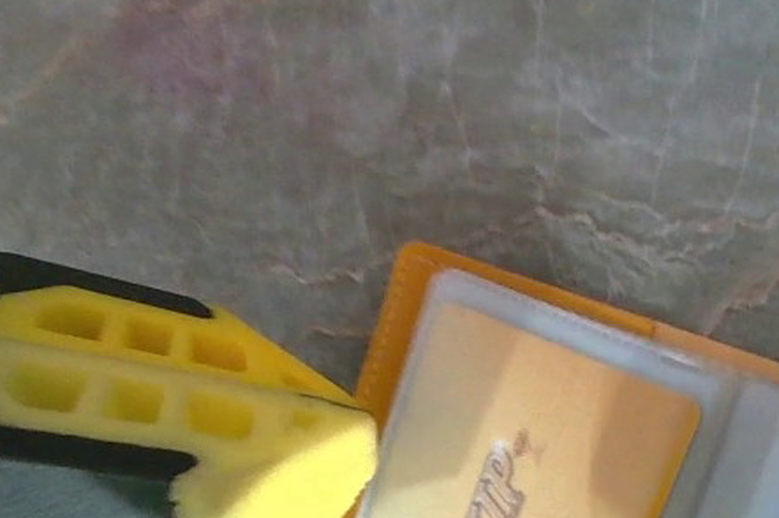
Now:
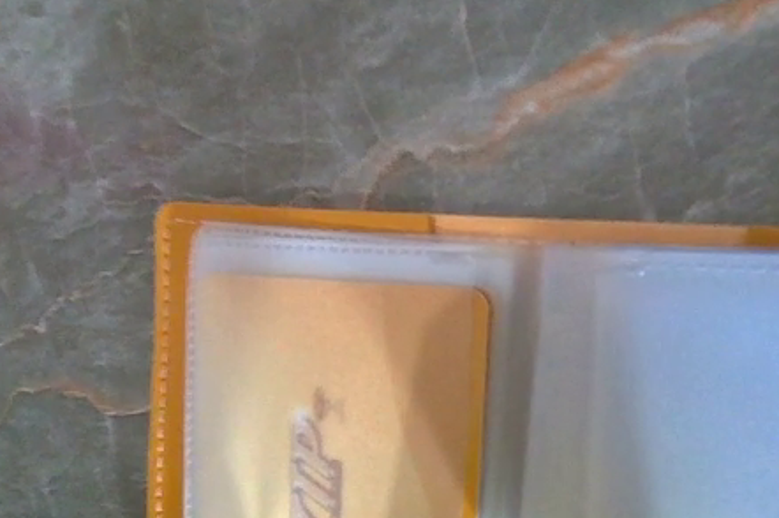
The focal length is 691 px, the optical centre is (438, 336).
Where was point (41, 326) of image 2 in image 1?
[358, 275]
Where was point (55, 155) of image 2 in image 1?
[418, 115]
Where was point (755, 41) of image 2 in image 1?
out of view
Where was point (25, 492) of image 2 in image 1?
hidden
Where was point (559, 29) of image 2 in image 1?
out of view
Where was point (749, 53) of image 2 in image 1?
out of view
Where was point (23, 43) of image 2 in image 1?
out of view
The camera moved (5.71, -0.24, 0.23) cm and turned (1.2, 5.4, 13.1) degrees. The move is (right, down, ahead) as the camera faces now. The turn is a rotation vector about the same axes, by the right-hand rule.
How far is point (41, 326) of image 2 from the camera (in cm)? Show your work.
In image 1: (358, 275)
Lens distortion: small
Without the rotation = (358, 275) rotated by (-1.2, -5.4, -13.1) degrees = (281, 316)
Disparity in x = 281 − 41 = 240 px
Pixels from centre = 281 − 438 = -157 px
Depth = (focal length × move right − pixels from centre × move ahead) / disparity = (691 × 5.71 − (-157) × 0.23) / 240 = (3945.61 − (-36.11)) / 240 = 3981.72 / 240 = 16.6 cm
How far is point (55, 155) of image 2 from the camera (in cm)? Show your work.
In image 1: (418, 115)
Lens distortion: small
Without the rotation = (418, 115) rotated by (-1.2, -5.4, -13.1) degrees = (305, 146)
Disparity in x = 305 − 55 = 250 px
Pixels from centre = 305 − 438 = -133 px
Depth = (focal length × move right − pixels from centre × move ahead) / disparity = (691 × 5.71 − (-133) × 0.23) / 250 = (3945.61 − (-30.59)) / 250 = 3976.2 / 250 = 15.9 cm
